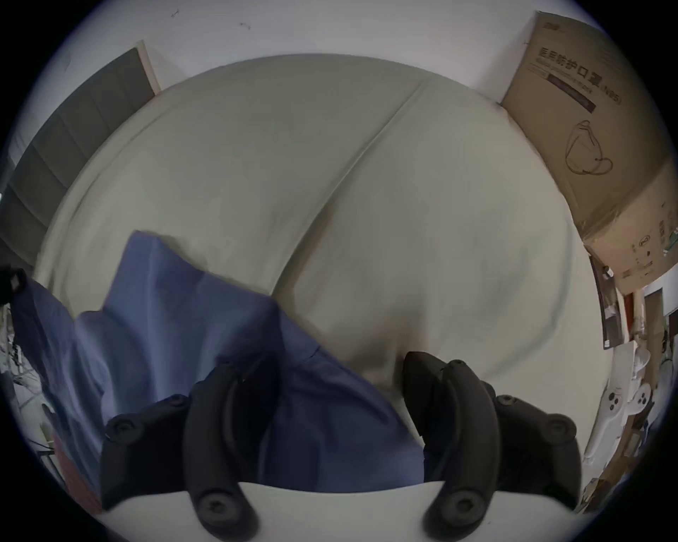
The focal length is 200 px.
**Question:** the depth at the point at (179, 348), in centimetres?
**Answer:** 8 cm.

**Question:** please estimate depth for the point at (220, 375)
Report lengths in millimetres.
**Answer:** 67 mm.

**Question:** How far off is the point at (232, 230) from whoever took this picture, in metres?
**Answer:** 0.10 m.

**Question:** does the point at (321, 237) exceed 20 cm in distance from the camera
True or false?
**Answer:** False.

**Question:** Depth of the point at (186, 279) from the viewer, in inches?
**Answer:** 4 in.

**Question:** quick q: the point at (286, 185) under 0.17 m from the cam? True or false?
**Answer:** True.

